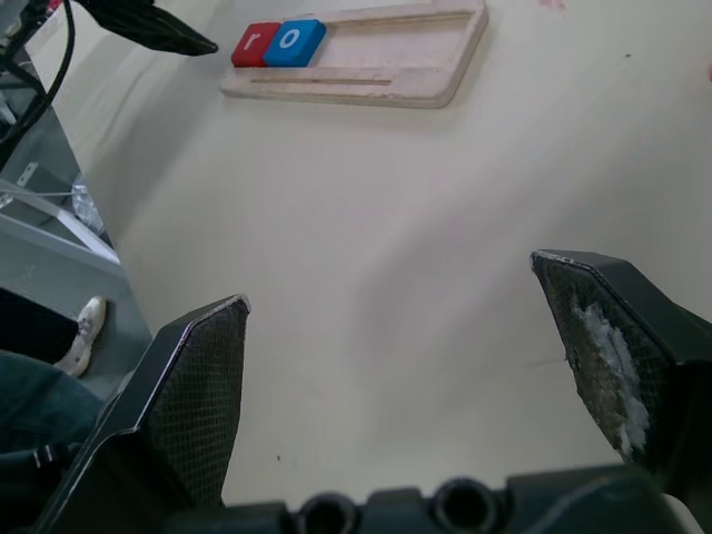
Q1. Is the surface at (322, 39) nearer to the camera than the surface at (424, 315), or the other way round?
A1. surface at (424, 315)

Q2. If you stretched a string from the surface at (453, 23) straight to the surface at (424, 315), how long would it be, in cm? Just the number.
A2. 15.2

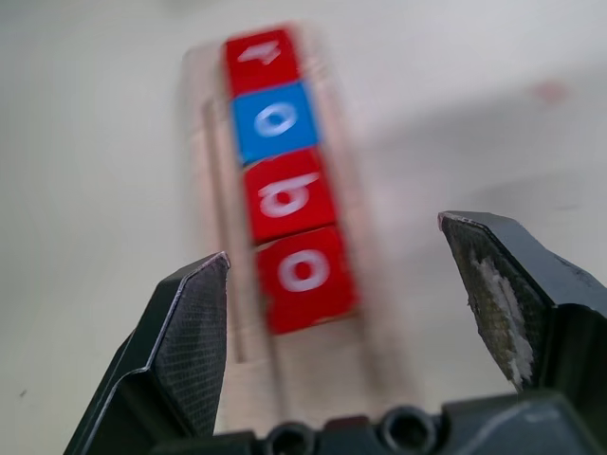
Q3. Is the surface at (471, 306) nearer to the camera than the surface at (358, 271), or the other way round?
A3. surface at (471, 306)

Q4. If you stretched a string from the surface at (171, 304) straight to the surface at (358, 271), how long would it be, in cm? Just the number.
A4. 8.2

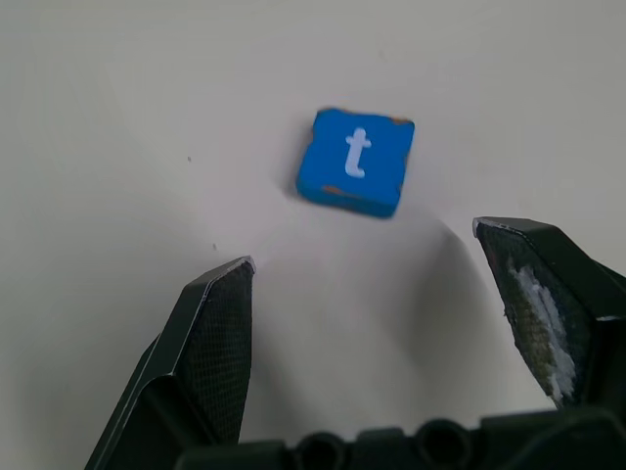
Q5. Is the surface at (191, 309) nearer to the camera than the surface at (306, 227), or the other way round?
A5. surface at (191, 309)

Q6. If you stretched a string from the surface at (306, 227) straight to the surface at (584, 367), how long would it be, in cm? Just the number.
A6. 7.3

